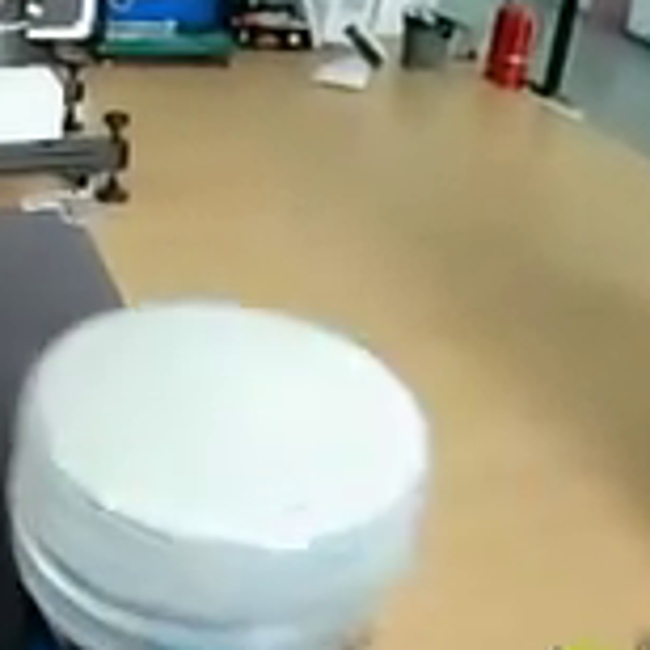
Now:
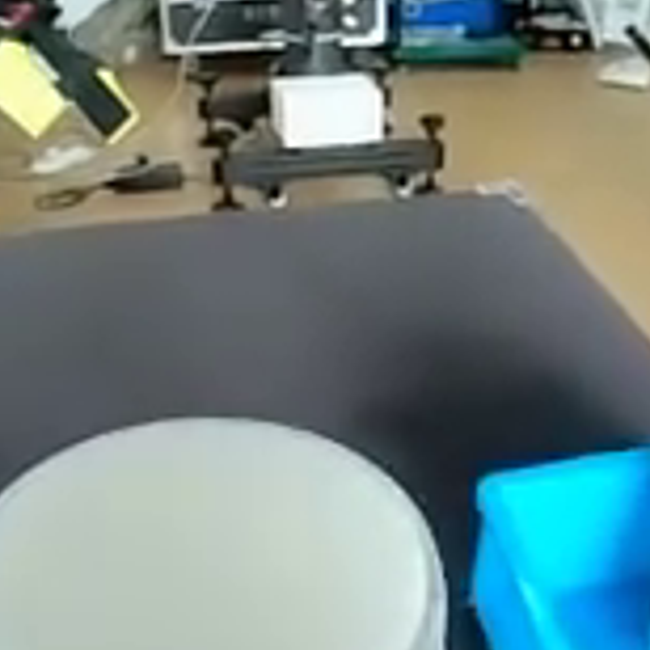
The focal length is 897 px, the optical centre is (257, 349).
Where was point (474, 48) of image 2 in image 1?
[186, 44]
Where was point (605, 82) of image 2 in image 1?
[319, 82]
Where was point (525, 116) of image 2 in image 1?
[230, 114]
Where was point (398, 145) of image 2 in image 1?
[80, 143]
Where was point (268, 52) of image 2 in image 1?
out of view
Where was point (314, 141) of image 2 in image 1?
out of view
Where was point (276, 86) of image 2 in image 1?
out of view
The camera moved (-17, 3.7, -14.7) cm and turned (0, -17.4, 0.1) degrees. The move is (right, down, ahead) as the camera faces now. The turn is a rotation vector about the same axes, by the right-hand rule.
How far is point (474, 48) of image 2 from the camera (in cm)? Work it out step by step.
In image 1: (186, 44)
Lens distortion: too large to triangulate
Depth: about 375.7 cm
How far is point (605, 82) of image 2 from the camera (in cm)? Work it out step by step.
In image 1: (319, 82)
Lens distortion: too large to triangulate
Depth: about 354.5 cm
